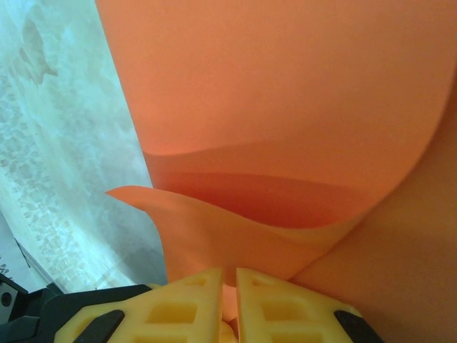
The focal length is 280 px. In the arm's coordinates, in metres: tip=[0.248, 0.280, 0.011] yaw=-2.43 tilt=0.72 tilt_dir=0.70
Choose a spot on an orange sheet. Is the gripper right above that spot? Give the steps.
Orange sheet: at (283, 114)
Spot straight below the gripper: (235, 276)
Offset right in the image ~ 0.014 m
Offset up in the image ~ 0.058 m
Image right, in the arm's axes = (cos(yaw), sin(yaw)) = (cos(-2.43), sin(-2.43)) = (-0.757, -0.653)
Image up, in the arm's axes = (-sin(yaw), cos(yaw)) = (0.653, -0.757)
Move = offset right * image right + offset up * image up = 0.014 * (-0.757, -0.653) + 0.058 * (0.653, -0.757) = (0.027, -0.053) m
Goal = tip + move = (0.248, 0.280) + (0.027, -0.053) = (0.275, 0.227) m
Length of the move = sqrt(0.027**2 + (-0.053)**2) = 0.059 m
Lined up (within 0.02 m)? 0.059 >= 0.02, so no
